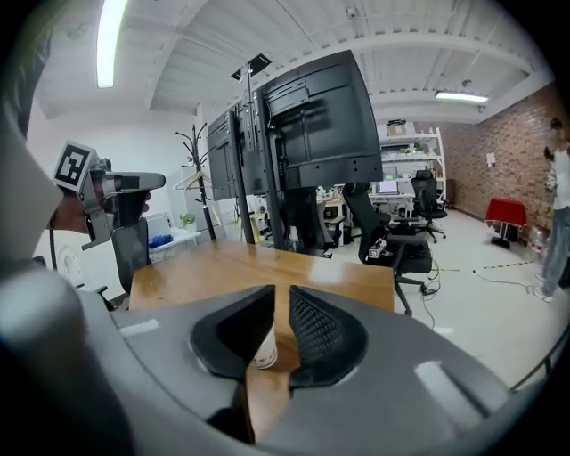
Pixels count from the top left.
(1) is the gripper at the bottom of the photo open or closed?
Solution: it's open, with a gap between the two black fingers.
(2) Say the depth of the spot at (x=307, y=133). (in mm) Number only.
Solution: 502
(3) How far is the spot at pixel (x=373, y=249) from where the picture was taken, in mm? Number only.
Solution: 835
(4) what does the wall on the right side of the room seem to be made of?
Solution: it looks like it's made of brick.
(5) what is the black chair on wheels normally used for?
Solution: it's normally used for sitting at a desk.
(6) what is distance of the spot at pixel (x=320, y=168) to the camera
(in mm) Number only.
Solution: 505
